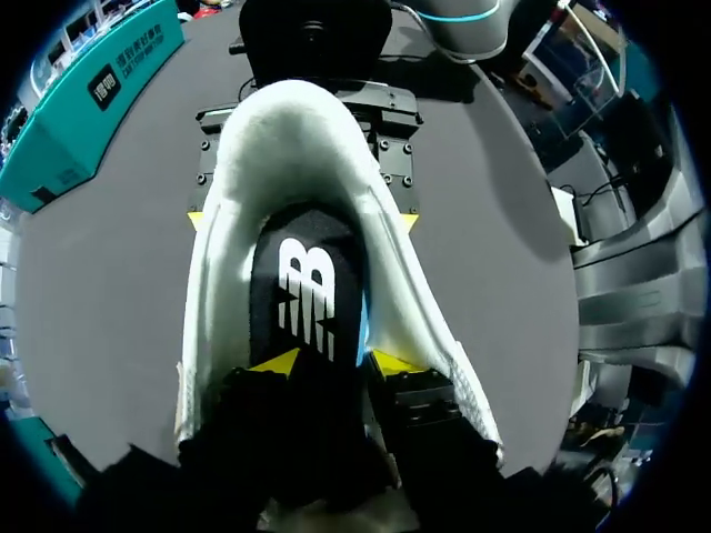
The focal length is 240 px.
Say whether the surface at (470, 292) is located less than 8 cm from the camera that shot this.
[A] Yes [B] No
[B]
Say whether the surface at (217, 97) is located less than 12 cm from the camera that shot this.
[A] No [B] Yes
[A]
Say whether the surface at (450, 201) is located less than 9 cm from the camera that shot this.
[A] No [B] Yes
[A]
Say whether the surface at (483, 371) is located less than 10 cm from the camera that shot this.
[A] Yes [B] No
[B]
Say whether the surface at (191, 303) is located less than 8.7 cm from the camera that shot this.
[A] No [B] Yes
[B]
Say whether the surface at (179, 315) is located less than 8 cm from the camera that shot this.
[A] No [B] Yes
[A]
